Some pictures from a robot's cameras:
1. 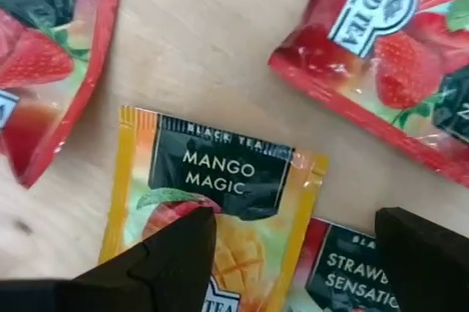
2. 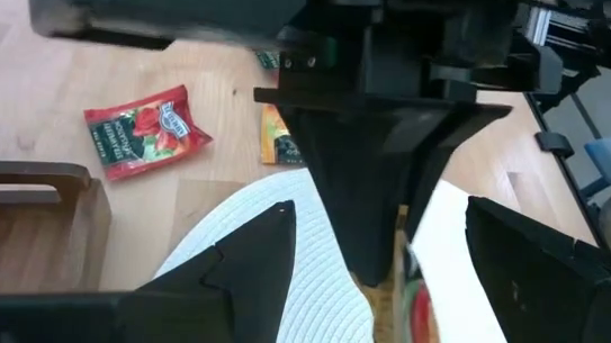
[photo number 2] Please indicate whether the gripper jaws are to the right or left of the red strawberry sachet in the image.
Right
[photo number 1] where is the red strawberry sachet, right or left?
Right
